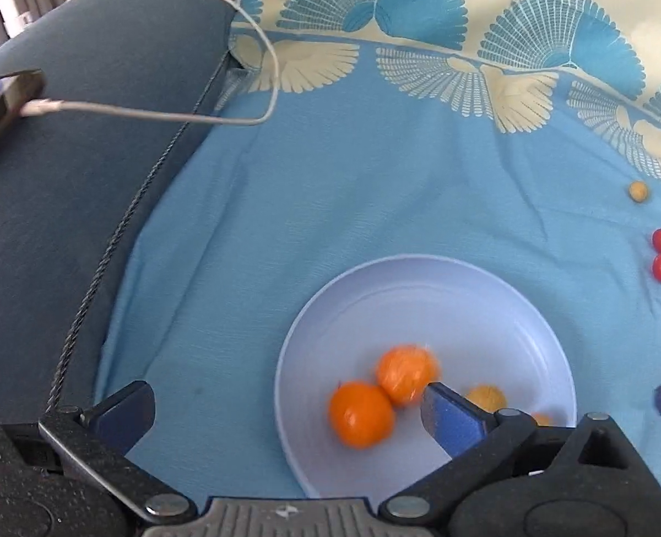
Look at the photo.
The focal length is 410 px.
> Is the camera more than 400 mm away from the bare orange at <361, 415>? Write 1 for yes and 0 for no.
0
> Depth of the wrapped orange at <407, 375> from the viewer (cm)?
22 cm
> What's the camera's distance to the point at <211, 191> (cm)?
34 cm
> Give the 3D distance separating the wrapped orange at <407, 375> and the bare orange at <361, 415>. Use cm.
3 cm
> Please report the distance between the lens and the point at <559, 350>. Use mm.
249 mm
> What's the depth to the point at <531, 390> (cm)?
25 cm
